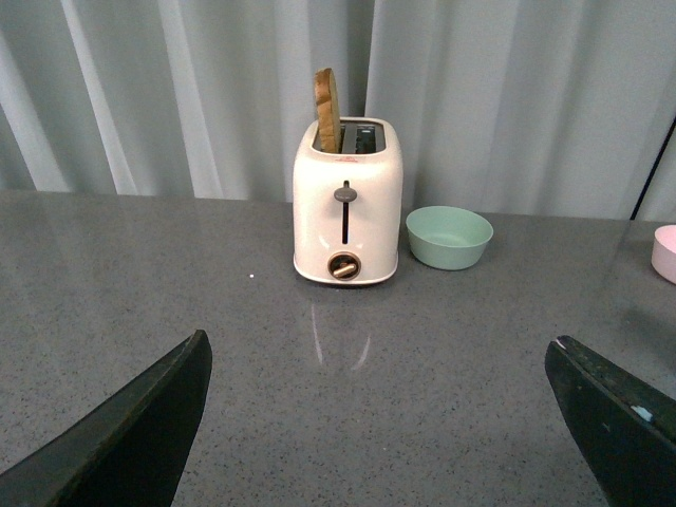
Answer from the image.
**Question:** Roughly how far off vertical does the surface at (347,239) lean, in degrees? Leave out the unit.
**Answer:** 1

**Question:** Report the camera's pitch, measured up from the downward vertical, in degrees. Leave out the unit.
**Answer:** 60

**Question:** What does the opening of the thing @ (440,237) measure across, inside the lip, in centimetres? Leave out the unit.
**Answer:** 12.2

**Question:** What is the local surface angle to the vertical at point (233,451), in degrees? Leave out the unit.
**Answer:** 90

